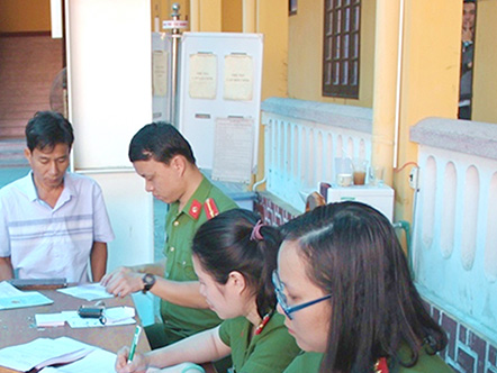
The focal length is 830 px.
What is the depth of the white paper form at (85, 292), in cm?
330.7
